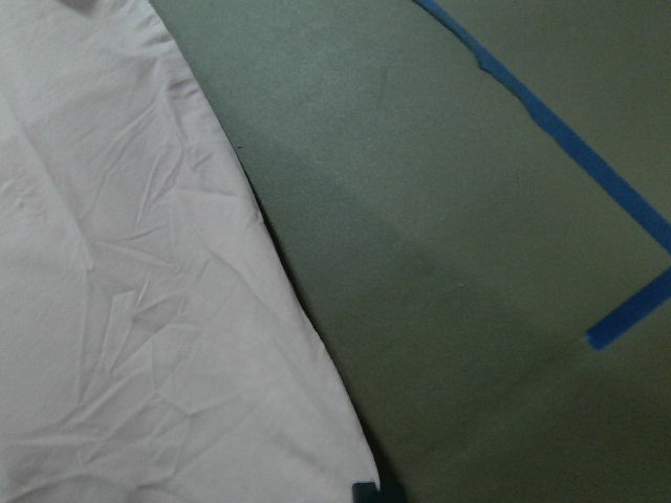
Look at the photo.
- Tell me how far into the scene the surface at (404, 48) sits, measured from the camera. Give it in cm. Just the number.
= 27.7
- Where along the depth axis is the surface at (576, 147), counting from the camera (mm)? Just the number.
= 244
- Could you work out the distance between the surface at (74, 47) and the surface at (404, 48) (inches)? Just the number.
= 8.7
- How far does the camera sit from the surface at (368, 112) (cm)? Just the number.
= 27.2
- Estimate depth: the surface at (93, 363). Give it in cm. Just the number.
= 26.7
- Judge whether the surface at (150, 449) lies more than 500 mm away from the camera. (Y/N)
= N
